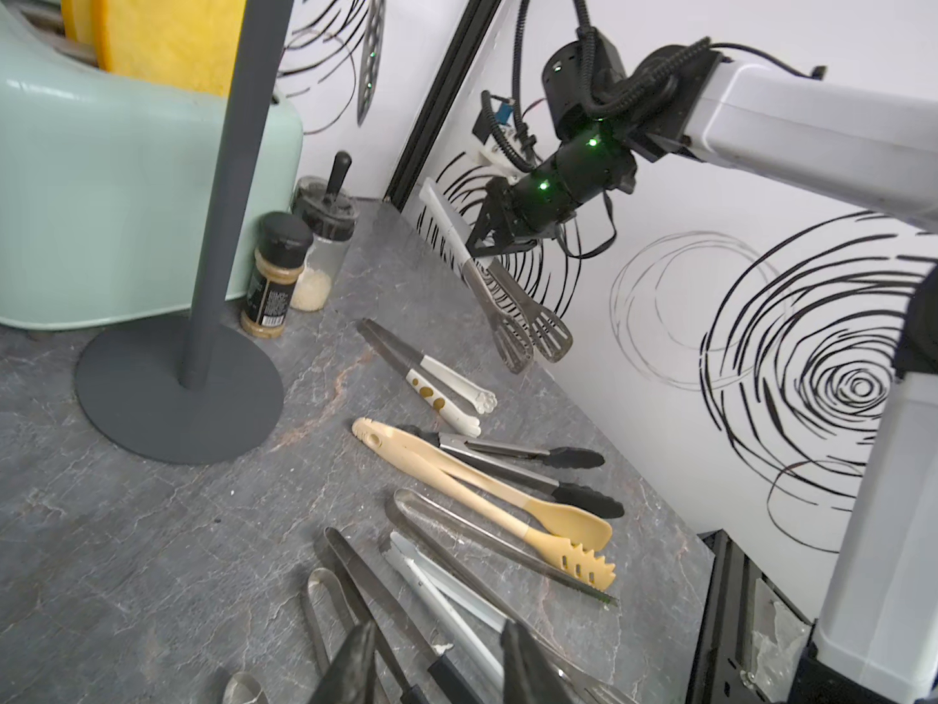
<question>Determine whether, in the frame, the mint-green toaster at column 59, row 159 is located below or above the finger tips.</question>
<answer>The mint-green toaster at column 59, row 159 appears above the finger tips in the frame.</answer>
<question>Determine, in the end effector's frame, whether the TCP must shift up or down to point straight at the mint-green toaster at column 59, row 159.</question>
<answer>In the end effector's frame, the vertical direction toward the mint-green toaster at column 59, row 159 is up.</answer>
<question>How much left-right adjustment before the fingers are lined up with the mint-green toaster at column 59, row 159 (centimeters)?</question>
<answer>Roughly 20.2 centimeters to the left.</answer>
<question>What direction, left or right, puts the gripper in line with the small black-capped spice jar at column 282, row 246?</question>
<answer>Left.</answer>
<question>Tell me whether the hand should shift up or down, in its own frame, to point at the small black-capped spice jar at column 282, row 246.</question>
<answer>In the end effector's frame, the vertical direction toward the small black-capped spice jar at column 282, row 246 is up.</answer>
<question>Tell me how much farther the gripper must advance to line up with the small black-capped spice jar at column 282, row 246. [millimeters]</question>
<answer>The small black-capped spice jar at column 282, row 246 is 293 millimeters ahead.</answer>
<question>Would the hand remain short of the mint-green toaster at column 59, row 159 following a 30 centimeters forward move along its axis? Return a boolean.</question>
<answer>false</answer>
